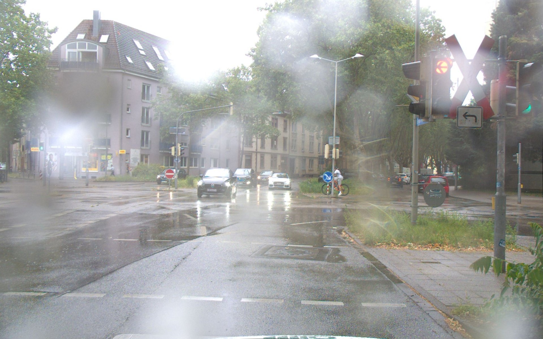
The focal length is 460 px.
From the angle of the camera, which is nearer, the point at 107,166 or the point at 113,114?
the point at 107,166

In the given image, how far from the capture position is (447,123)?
7176mm

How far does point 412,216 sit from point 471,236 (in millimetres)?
2193

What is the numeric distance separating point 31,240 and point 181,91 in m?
45.0

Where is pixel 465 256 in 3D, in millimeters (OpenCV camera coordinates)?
(3447, 1561, 8327)

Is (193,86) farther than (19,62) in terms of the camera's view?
Yes

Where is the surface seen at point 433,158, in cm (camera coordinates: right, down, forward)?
(251, -13, 728)

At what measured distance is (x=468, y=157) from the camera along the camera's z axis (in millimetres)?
41461

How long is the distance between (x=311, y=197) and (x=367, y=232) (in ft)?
59.6

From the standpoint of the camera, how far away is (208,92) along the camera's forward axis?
54.7 meters

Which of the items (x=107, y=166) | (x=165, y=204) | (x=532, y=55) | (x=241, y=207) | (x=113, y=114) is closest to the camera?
(x=532, y=55)

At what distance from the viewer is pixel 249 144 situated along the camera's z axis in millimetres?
75129

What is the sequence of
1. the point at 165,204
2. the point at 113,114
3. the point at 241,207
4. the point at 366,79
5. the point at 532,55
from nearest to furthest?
the point at 532,55 < the point at 241,207 < the point at 165,204 < the point at 366,79 < the point at 113,114

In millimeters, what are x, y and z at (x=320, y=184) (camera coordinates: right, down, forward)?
(3308, 1212, 33675)

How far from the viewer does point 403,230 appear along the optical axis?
9930mm

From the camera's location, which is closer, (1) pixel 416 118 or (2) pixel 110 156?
(1) pixel 416 118

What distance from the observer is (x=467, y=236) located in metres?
9.80

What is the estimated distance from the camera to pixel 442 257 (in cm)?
801

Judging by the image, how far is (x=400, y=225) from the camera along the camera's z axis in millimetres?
9856

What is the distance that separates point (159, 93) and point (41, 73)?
72.1ft

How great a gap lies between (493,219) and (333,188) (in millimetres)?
19644

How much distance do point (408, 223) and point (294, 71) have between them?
24.2 metres

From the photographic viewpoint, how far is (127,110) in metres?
53.4
